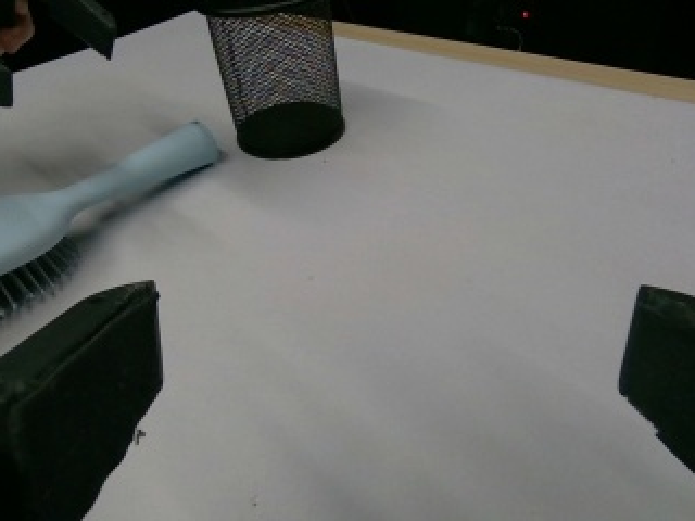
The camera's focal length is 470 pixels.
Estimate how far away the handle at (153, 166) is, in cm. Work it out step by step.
Real span ≈ 10.3 cm
Endpoints: (69, 209), (211, 138)
Span in the image = √((211 - 69)² + (209 - 138)²) = 159 px
Distance from the camera = focal length · real span / span in the image = 470 · 10.3 / 159 = 30.4 cm
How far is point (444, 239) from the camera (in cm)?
25.0
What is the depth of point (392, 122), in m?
0.356
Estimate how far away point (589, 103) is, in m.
0.344
